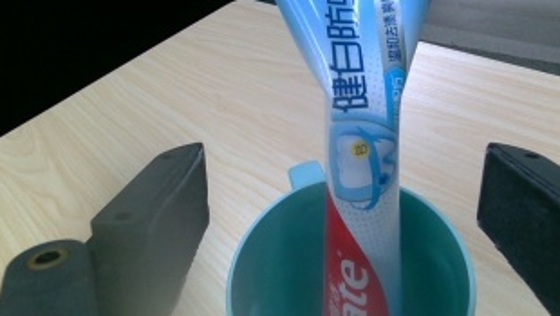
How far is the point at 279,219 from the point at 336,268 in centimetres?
4.4

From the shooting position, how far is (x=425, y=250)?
0.160 meters

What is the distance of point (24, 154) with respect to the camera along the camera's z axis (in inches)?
16.95

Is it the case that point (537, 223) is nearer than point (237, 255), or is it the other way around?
point (537, 223)

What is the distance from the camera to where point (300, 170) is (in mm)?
192

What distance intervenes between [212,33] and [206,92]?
0.142 m

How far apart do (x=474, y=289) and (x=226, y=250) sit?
0.617 feet

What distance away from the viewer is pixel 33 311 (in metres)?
0.054

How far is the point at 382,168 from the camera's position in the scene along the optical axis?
11.6cm

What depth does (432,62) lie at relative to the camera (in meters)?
0.375

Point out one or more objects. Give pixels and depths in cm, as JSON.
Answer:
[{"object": "teal mug", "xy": [282, 273], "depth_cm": 18.2}]

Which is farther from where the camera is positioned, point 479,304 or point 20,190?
point 20,190

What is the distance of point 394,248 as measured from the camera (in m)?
0.128

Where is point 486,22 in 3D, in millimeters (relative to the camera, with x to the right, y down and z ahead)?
(824, -540, 1482)

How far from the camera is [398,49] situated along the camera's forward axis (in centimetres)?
11.2

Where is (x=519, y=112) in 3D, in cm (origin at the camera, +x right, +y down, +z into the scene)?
(19.3, -3.6, 30.1)
